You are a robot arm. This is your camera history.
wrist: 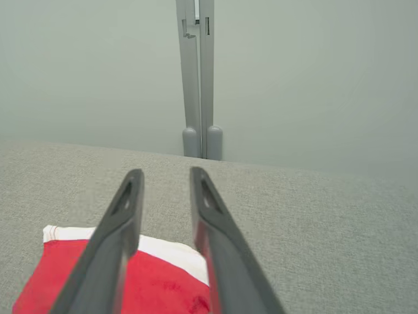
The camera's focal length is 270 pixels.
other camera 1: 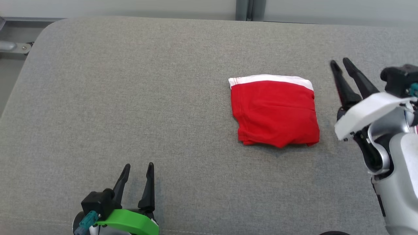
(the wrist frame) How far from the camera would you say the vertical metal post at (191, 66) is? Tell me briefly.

About 25.0 inches.

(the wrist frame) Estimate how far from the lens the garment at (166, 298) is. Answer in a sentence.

That's 8.0 inches.

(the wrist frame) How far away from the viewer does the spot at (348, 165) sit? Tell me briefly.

Estimated at 28.2 inches.

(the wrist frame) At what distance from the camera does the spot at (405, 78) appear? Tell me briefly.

Maybe 23.0 inches.

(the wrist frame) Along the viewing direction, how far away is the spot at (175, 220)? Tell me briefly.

Roughly 12.4 inches.

